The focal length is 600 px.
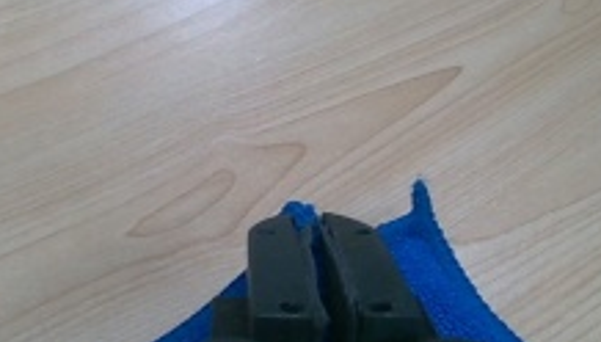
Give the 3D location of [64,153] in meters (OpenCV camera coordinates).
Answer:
(-0.069, -0.005, 0.171)

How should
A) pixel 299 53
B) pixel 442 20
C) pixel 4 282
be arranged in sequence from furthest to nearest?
pixel 442 20
pixel 299 53
pixel 4 282

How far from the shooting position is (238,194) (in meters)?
0.174

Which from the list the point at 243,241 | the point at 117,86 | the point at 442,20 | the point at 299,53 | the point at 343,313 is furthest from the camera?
the point at 442,20

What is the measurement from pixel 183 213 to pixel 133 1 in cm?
9.1

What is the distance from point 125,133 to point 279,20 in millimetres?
76

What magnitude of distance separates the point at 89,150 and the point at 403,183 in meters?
0.095

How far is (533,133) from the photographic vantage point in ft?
0.694

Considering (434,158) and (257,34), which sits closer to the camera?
(434,158)

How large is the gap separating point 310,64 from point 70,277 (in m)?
0.109

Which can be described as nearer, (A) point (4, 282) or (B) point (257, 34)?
(A) point (4, 282)

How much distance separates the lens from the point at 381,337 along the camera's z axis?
8.0 cm

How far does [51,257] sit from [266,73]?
0.095m

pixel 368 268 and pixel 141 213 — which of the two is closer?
pixel 368 268

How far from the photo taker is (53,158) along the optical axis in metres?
0.169

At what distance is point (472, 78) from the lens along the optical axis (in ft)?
0.732

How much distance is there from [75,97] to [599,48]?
197mm

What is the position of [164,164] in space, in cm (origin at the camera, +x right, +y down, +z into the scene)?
(-4.1, -0.2, 17.6)

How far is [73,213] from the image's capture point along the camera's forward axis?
16.0 cm

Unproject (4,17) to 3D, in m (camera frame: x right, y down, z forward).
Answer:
(-0.100, -0.052, 0.199)

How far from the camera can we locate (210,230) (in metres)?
0.165

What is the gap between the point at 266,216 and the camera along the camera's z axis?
17.1 centimetres

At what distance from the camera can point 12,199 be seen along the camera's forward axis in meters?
0.159
